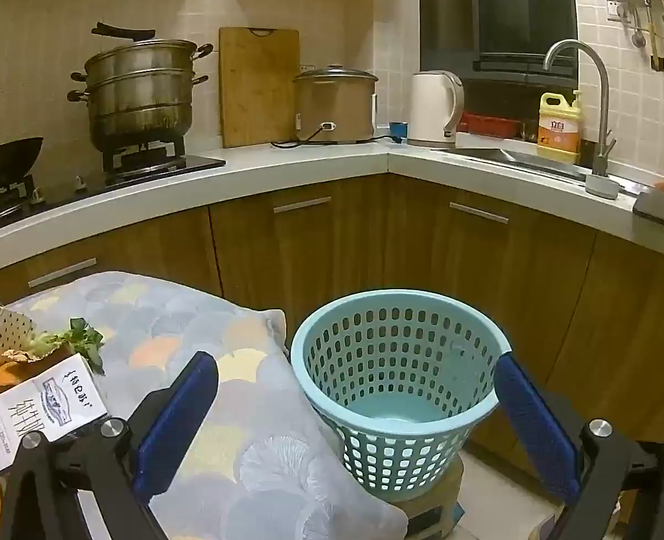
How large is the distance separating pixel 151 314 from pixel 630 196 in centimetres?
82.2

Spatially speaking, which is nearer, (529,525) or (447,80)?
(529,525)

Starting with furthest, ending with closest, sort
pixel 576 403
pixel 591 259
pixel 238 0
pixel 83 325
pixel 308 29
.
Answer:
pixel 308 29, pixel 238 0, pixel 576 403, pixel 591 259, pixel 83 325

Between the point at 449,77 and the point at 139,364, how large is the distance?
98.8 cm

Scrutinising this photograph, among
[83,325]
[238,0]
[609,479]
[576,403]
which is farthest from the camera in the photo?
[238,0]

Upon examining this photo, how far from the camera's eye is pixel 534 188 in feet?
1.66

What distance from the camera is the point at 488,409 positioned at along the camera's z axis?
0.928 ft

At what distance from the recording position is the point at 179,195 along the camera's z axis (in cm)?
52.9

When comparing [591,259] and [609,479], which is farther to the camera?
[591,259]

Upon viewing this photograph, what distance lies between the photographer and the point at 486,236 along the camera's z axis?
640 mm

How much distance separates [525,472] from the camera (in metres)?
0.74

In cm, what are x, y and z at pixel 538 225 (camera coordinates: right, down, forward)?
(37.7, -8.1, 53.2)

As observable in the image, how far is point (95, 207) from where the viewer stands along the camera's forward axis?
44.1cm

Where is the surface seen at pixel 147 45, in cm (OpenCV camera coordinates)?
(-41.1, -47.5, 52.6)

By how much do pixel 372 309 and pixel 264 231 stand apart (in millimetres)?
290

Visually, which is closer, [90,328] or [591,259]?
[90,328]

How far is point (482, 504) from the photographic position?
68.7 centimetres

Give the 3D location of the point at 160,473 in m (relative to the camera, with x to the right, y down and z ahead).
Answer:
(-0.044, 0.050, 0.065)

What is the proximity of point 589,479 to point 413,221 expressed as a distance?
0.78 metres

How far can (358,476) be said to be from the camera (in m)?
0.39

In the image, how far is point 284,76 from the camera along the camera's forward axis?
42.82 inches

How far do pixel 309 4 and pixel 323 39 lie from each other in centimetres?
16.9

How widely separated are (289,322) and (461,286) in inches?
16.15
